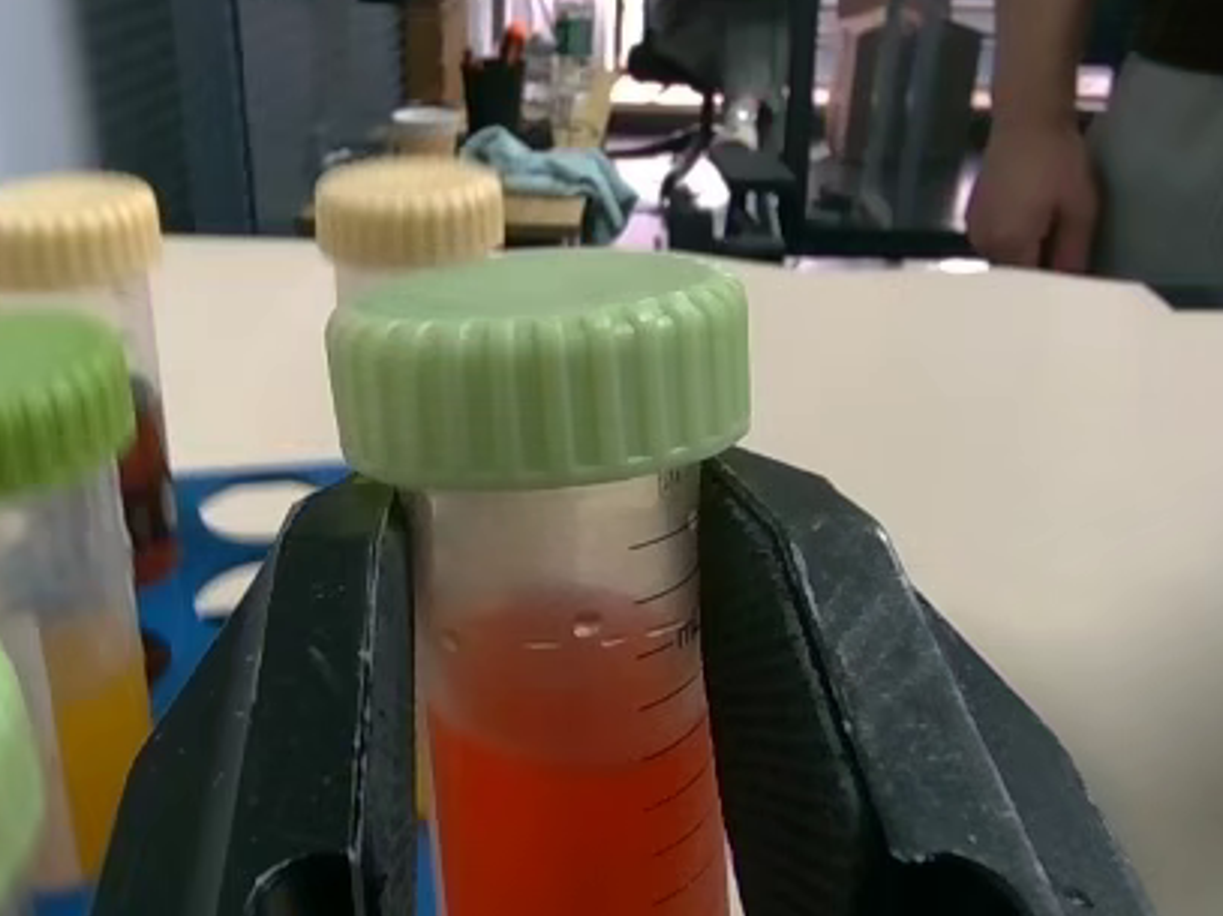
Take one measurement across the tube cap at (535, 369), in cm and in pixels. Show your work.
Physical size ≈ 3.0 cm
Opposite edges: (330, 383), (747, 356)
Size in the image = √((747 - 330)² + (383 - 356)²) = 418 px
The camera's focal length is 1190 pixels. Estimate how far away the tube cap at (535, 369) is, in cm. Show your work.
Depth = focal length · physical size / size in the image = 1190 · 3.0 / 418 = 8.5 cm
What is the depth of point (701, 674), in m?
0.09
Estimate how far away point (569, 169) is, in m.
1.36
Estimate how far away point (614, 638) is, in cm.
8.9
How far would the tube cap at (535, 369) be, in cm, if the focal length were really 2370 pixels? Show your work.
Depth = focal length · physical size / size in the image = 2370 · 3.0 / 418 = 17.0 cm
